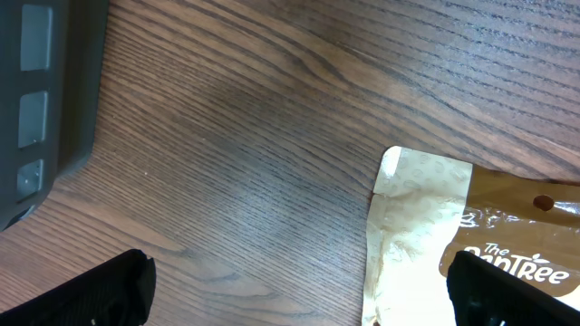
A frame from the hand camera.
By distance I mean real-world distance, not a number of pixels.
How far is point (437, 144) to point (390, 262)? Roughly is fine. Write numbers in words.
three inches

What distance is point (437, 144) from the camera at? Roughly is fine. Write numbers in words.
six inches

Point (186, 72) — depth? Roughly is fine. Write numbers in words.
six inches

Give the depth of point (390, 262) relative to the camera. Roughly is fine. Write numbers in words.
six inches

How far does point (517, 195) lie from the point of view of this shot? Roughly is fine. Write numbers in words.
six inches

